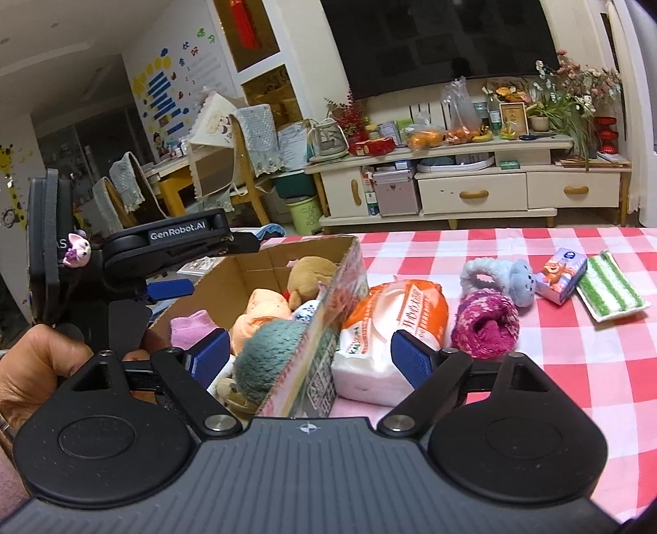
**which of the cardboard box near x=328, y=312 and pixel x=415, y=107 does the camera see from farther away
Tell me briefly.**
pixel x=415, y=107

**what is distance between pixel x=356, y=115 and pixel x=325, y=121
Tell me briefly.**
0.6 feet or so.

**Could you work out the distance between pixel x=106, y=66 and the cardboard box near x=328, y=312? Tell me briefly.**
Close to 13.0 feet.

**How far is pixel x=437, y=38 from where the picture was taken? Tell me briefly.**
Roughly 3.7 feet from the viewpoint.

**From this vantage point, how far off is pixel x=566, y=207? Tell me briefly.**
Looks like 3.3 feet.

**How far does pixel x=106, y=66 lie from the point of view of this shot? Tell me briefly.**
Looks like 7.9 feet.

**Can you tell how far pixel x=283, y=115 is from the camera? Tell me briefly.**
Looks like 6.3 feet.

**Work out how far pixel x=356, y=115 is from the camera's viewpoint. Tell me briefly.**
The depth is 5.1 feet.

